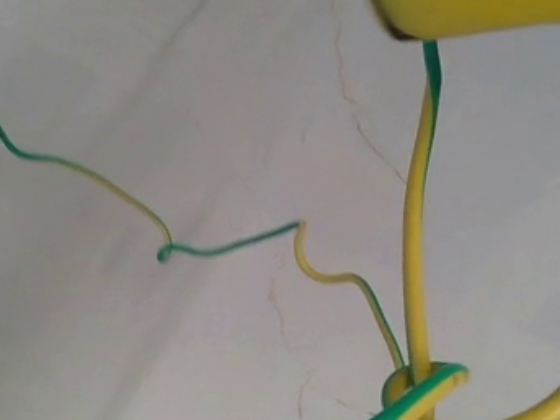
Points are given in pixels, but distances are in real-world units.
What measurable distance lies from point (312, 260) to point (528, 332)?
0.377ft

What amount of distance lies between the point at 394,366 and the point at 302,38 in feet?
0.716

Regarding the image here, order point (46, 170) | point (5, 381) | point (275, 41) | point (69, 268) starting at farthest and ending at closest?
point (275, 41) > point (46, 170) > point (69, 268) > point (5, 381)

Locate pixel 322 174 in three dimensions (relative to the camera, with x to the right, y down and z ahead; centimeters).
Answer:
(2.3, -2.0, 36.5)

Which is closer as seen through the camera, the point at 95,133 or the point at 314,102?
the point at 95,133

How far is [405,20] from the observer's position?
0.068m

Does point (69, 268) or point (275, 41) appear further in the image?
point (275, 41)

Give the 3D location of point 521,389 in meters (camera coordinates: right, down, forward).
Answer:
(0.117, 0.087, 0.309)

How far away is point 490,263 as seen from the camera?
34.5 centimetres

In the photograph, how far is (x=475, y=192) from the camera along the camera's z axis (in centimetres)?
36.8

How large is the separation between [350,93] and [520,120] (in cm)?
10.4

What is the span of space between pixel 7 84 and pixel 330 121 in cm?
19.2

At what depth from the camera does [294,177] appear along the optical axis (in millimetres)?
362

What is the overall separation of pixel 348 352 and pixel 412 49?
0.686ft

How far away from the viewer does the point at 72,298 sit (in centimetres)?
31.3

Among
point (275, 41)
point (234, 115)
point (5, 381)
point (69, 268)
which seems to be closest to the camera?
point (5, 381)

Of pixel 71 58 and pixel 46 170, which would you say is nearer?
pixel 46 170

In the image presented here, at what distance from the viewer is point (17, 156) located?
1.160 feet

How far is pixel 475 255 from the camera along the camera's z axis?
0.346m

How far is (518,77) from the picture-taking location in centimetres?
41.7

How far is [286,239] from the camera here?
1.120ft

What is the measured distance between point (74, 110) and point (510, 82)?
0.267m

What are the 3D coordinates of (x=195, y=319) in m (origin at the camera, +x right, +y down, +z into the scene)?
(-0.042, 0.054, 0.313)
